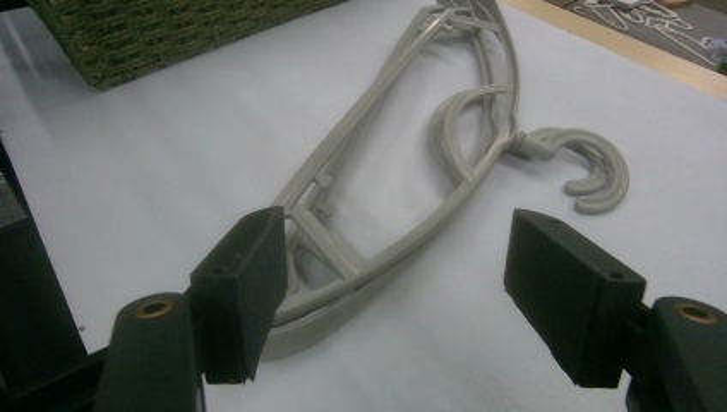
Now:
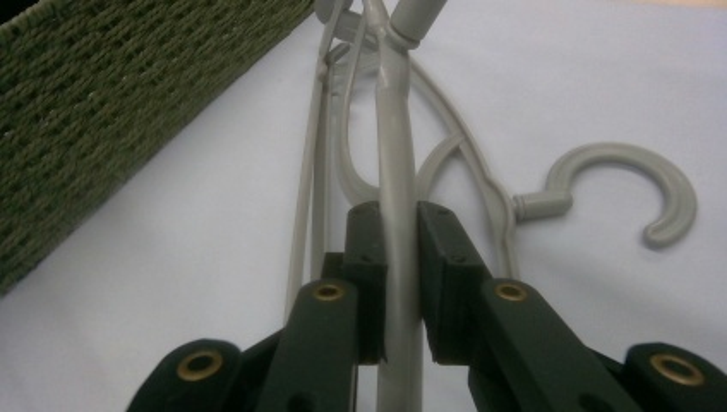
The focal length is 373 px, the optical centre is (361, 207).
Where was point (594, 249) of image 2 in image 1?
[558, 184]
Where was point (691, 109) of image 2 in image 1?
[639, 131]
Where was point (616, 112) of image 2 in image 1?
[595, 119]
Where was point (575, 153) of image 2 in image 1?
[564, 130]
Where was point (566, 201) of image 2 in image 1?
[550, 154]
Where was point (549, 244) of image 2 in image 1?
[532, 175]
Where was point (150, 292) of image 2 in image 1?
[233, 125]
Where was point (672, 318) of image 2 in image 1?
[592, 227]
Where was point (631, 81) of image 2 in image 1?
[610, 106]
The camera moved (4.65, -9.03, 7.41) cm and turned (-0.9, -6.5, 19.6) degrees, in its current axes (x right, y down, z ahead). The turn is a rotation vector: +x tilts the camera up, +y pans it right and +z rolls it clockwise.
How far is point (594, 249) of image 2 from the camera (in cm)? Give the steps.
In image 1: (558, 184)
Lens distortion: small
Corrected for the turn = (558, 184) rotated by (0.9, 6.5, -19.6) degrees = (593, 100)
Parallax in y = 100 - 249 = -149 px
Pixels from centre = 100 - 207 = -107 px
Depth = (focal length * move down - pixels from centre * move ahead) / parallax = (373 * (-9.03) - (-107) * 7.41) / (-149) = (-3368.19 - (-792.87)) / (-149) = -2575.32 / (-149) = 17.3 cm
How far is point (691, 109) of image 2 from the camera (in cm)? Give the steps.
In image 1: (639, 131)
Lens distortion: small
Corrected for the turn = (639, 131) rotated by (0.9, 6.5, -19.6) degrees = (663, 12)
Parallax in y = 12 - 109 = -97 px
Pixels from centre = 12 - 207 = -195 px
Depth = (focal length * move down - pixels from centre * move ahead) / parallax = (373 * (-9.03) - (-195) * 7.41) / (-97) = (-3368.19 - (-1444.95)) / (-97) = -1923.24 / (-97) = 19.8 cm
